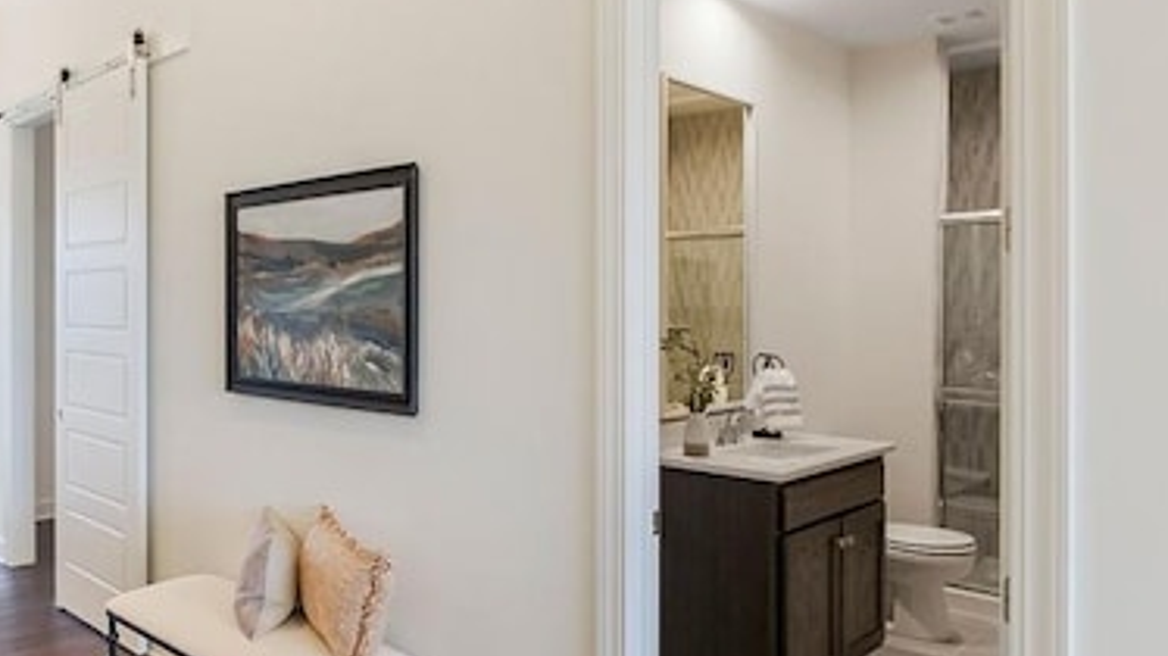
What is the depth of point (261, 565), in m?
2.72
